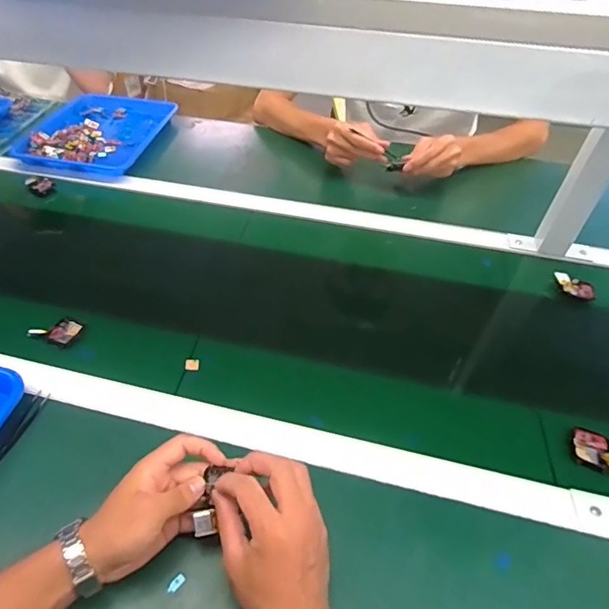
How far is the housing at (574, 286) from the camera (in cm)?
71.8
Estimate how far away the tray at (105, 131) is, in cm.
106.3
